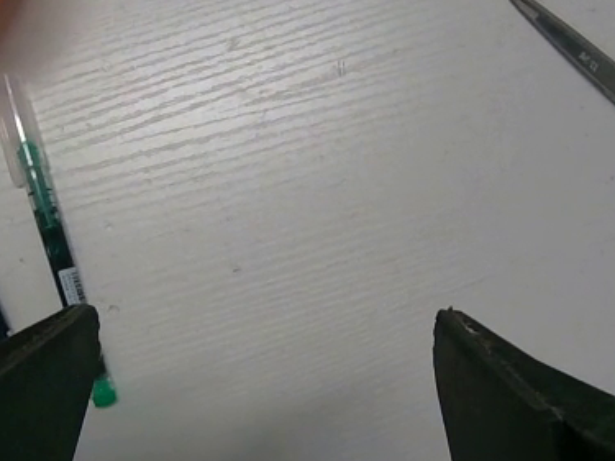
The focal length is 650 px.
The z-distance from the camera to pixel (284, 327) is 27.9 cm.
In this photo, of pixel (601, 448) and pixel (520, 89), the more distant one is pixel (520, 89).
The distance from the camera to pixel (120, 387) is 26.8 cm.
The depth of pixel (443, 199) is 29.3 cm.
